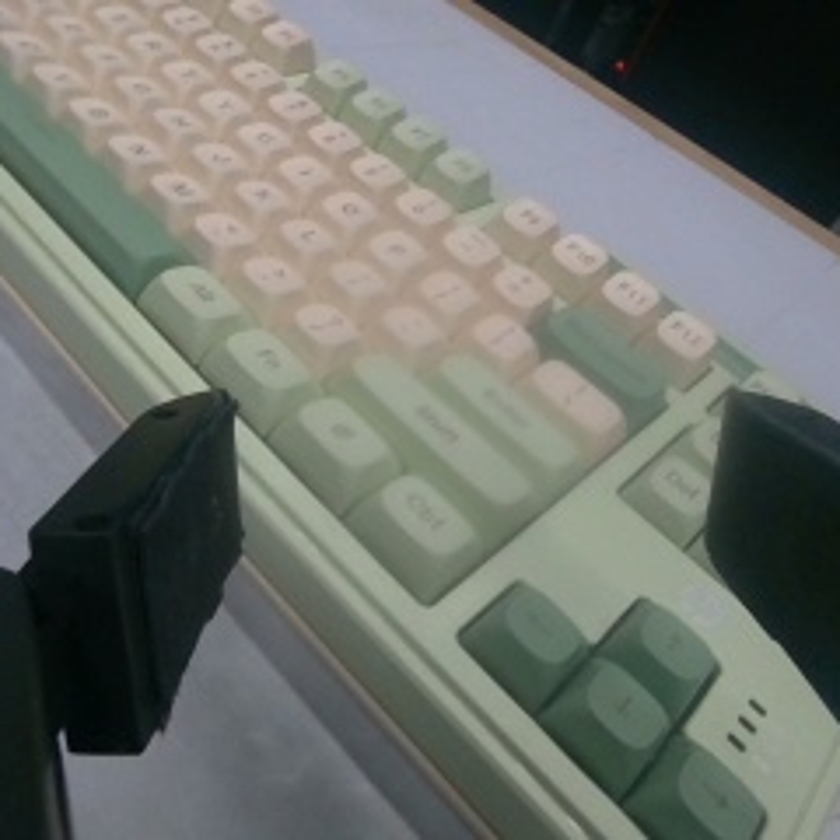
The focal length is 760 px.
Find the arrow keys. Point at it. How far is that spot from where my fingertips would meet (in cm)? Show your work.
Where the fingertips would meet: pixel (469, 445), depth ≈ 11.0 cm
Arrow keys: pixel (603, 673), depth ≈ 12.9 cm
Ahead = object depth - fingertip depth = 12.9 - 11.0 = 1.9 cm
Right of the fingertips ≈ 2.5 cm
Down from the fingertips ≈ 4.0 cm
Straight-line distance = √(ahead² + right² + down²) = √(1.9² + 2.5² + 4.0²) = 5.1 cm
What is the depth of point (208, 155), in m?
0.20
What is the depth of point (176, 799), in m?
0.12
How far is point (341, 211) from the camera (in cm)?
20.3
